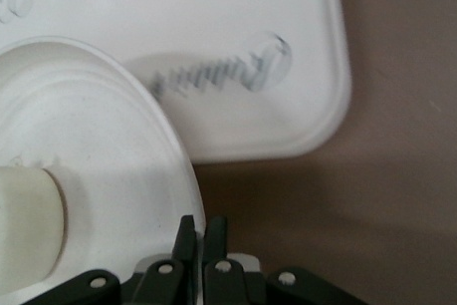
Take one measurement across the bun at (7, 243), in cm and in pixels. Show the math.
Real span: about 6.0 cm
Endpoints: (1, 295), (16, 167)
Span in the image = sqrt((16 - 1)^2 + (295 - 167)^2) = 129 px
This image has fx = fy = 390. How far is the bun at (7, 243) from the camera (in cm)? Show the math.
Depth = focal length * real span / span in the image = 390 * 6.0 / 129 = 18.1 cm
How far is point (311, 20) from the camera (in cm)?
19.2
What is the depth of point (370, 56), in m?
0.181
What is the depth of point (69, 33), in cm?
26.6
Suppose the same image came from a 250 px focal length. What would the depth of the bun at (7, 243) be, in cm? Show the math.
Depth = focal length * real span / span in the image = 250 * 6.0 / 129 = 11.6 cm
